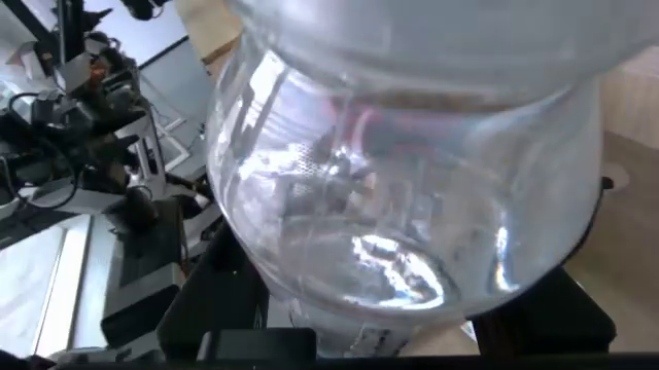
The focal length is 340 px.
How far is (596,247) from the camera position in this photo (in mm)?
421

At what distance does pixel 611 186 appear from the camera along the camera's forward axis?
46.1 cm

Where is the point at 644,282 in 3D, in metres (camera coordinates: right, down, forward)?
(0.357, 0.112, 0.379)

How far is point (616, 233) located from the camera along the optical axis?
423 millimetres

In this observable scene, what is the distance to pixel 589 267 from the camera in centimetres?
40.9

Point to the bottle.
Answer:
(401, 176)

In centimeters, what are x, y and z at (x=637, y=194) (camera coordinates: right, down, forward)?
(40.8, 1.5, 44.1)

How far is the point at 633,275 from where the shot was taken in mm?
386

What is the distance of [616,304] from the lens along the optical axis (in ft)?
1.232

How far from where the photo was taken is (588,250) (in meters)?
0.423

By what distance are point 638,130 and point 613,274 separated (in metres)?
0.201

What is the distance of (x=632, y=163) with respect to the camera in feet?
1.529
